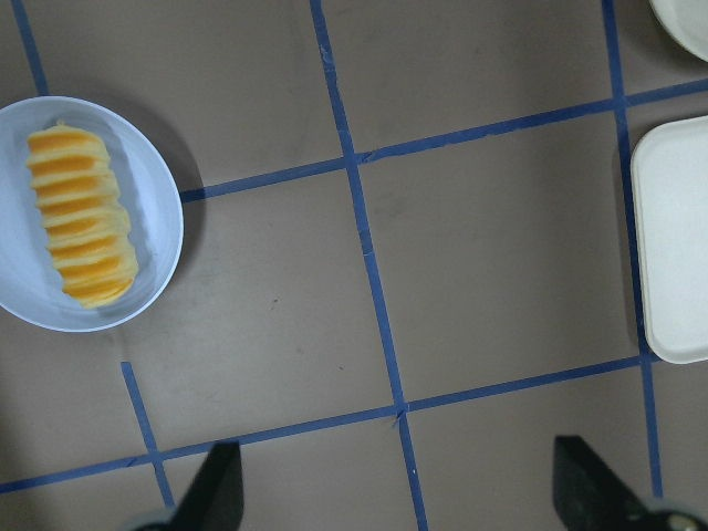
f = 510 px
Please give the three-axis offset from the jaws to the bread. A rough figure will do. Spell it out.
Left two hundred thirty-four millimetres, up seventy-one millimetres and forward two hundred sixty-four millimetres.

